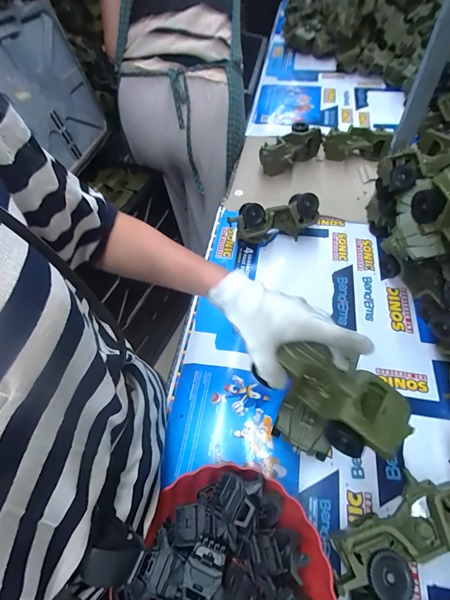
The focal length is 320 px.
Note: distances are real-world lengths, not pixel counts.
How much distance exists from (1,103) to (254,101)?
922 mm

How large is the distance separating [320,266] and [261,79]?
0.776 metres

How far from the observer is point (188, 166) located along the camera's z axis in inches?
32.44

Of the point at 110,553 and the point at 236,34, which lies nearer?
the point at 110,553

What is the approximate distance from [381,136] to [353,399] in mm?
676

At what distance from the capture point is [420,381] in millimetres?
518

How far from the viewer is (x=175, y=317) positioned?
4.297 ft

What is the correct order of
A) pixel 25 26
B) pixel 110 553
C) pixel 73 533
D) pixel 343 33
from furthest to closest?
pixel 343 33 → pixel 25 26 → pixel 110 553 → pixel 73 533

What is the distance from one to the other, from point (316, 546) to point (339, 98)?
1.112m

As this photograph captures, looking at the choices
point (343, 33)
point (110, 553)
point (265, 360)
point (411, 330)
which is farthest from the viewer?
point (343, 33)

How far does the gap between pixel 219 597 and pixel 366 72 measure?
54.29 inches

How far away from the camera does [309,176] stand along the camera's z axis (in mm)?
790

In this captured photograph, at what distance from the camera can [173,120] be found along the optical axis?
733 mm

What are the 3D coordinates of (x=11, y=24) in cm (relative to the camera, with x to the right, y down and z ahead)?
(-45.5, -58.6, 66.0)

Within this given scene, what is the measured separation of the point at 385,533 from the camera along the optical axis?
372mm

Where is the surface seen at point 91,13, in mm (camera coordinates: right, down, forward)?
(-614, -1326, 1420)

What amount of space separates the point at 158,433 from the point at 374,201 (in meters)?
0.592

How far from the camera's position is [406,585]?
1.127 feet

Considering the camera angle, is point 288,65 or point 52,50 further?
point 288,65

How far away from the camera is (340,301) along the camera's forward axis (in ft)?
2.001

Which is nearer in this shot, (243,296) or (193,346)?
(243,296)

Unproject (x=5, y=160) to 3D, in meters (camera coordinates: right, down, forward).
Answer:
(-0.160, -0.103, 0.233)

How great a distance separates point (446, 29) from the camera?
37.0 cm
